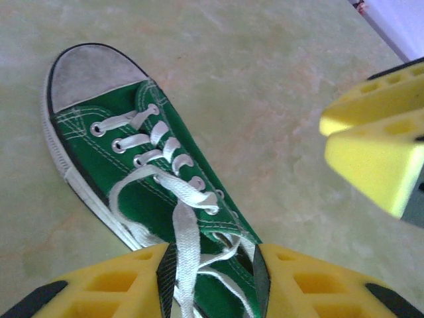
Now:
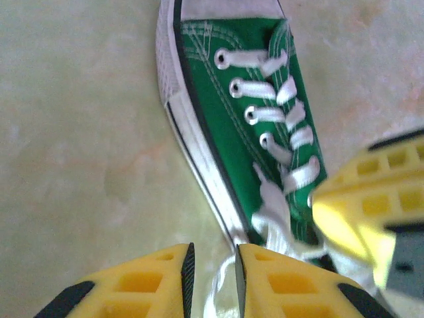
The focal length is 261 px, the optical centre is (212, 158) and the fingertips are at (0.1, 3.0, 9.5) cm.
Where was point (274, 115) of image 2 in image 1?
[154, 154]
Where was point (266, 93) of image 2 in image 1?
[141, 140]
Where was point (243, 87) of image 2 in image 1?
[123, 143]
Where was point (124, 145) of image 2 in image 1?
[36, 228]
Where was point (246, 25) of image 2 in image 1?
[109, 97]
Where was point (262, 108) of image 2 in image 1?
[144, 153]
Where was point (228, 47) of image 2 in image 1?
[98, 118]
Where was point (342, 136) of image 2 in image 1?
[251, 148]
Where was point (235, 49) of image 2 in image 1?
[105, 118]
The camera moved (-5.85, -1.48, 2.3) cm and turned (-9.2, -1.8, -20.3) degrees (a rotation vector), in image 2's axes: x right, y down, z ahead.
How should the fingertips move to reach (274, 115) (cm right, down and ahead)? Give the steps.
Same point in image 1: (154, 154)
Lens distortion: small
Corrected for the turn = (154, 154) rotated by (9.2, 1.8, 20.3) degrees = (174, 94)
Shift in x = 174 - 274 = -100 px
Pixels from centre = 174 - 212 = -38 px
Depth = (focal length * move right - pixels from centre * move ahead) / shift = (261 * (-5.85) - (-38) * 2.3) / (-100) = (-1526.85 - (-87.4)) / (-100) = -1439.45 / (-100) = 14.4 cm
Right of the camera = (x - centre x) * depth / focal length = (274 - 212) * 14.4 / 261 = 3.4 cm
Down from the camera = (y - centre y) * depth / focal length = (115 - 158) * 14.4 / 261 = -2.4 cm
Offset = (right, down, depth) - fingertips = (3.4, -2.4, 14.4) - (0.1, 3.0, 9.5) = (3.3, -5.4, 4.9) cm
Would the fingertips close on that exact spot? no
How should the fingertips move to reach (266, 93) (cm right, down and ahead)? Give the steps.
Same point in image 1: (141, 140)
Lens distortion: small
Corrected for the turn = (141, 140) rotated by (9.2, 1.8, 20.3) degrees = (166, 75)
Shift in x = 166 - 266 = -100 px
Pixels from centre = 166 - 212 = -46 px
Depth = (focal length * move right - pixels from centre * move ahead) / shift = (261 * (-5.85) - (-46) * 2.3) / (-100) = (-1526.85 - (-105.8)) / (-100) = -1421.05 / (-100) = 14.2 cm
Right of the camera = (x - centre x) * depth / focal length = (266 - 212) * 14.2 / 261 = 2.9 cm
Down from the camera = (y - centre y) * depth / focal length = (93 - 158) * 14.2 / 261 = -3.5 cm
Offset = (right, down, depth) - fingertips = (2.9, -3.5, 14.2) - (0.1, 3.0, 9.5) = (2.8, -6.5, 4.7) cm
Would the fingertips close on that exact spot? no
